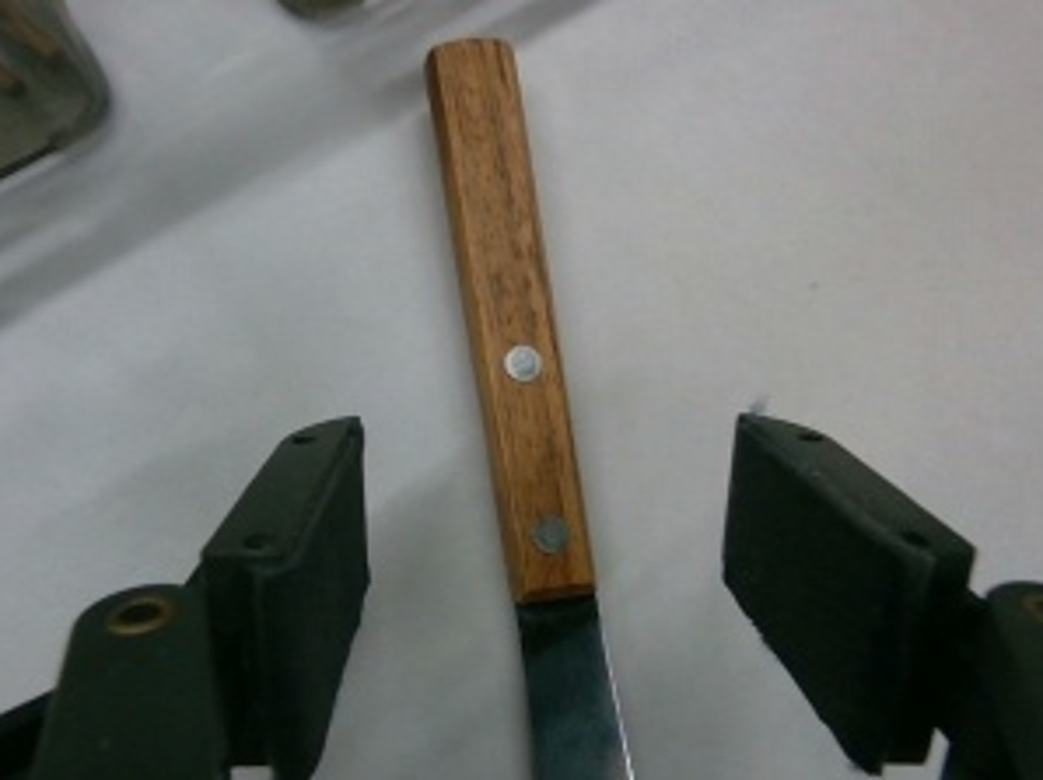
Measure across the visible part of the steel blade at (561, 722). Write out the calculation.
True size ≈ 1.4 cm
Edges: (528, 727), (619, 716)
Size in pixels = √((619 − 528)² + (727 − 716)²) = 92 px
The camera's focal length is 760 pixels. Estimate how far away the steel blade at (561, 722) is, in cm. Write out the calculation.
Depth = focal length × true size ÷ size in pixels = 760 × 1.4 ÷ 92 = 11.6 cm
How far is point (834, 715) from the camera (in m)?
0.077
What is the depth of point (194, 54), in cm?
14.5
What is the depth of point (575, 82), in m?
0.151
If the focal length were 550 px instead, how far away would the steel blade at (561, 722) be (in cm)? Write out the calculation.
Depth = focal length × true size ÷ size in pixels = 550 × 1.4 ÷ 92 = 8.4 cm
